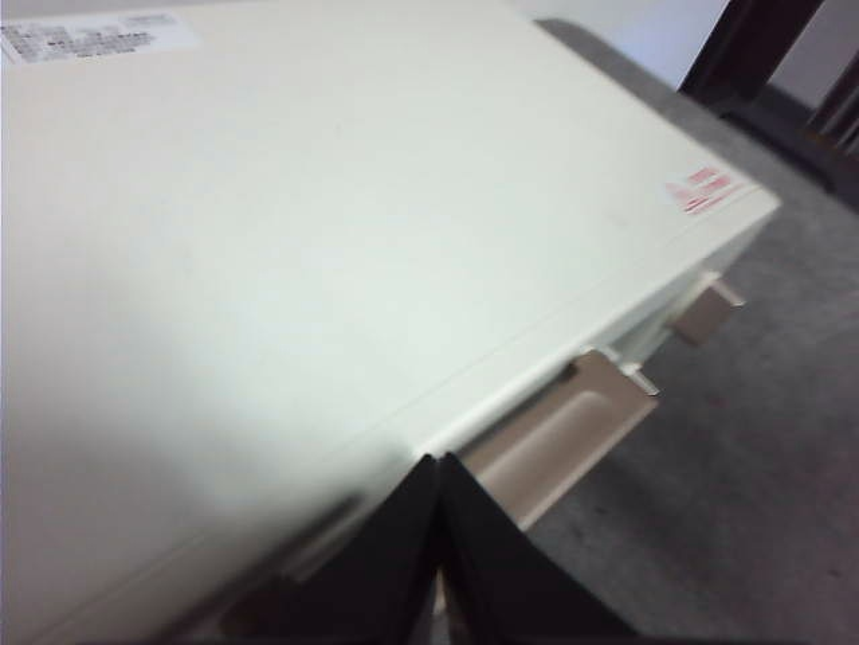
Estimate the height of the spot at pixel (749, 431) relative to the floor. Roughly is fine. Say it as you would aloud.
Zero centimetres
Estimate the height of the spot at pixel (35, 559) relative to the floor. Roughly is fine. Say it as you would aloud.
Twenty centimetres
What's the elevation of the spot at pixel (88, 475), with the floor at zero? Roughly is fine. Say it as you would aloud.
Twenty centimetres
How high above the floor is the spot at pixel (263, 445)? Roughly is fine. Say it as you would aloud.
Twenty centimetres
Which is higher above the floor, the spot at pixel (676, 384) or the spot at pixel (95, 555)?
The spot at pixel (95, 555)
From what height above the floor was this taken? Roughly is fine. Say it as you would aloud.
Thirty-three centimetres
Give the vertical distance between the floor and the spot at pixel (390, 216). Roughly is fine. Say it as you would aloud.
Twenty centimetres
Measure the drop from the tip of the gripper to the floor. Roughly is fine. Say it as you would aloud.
Twenty-two centimetres
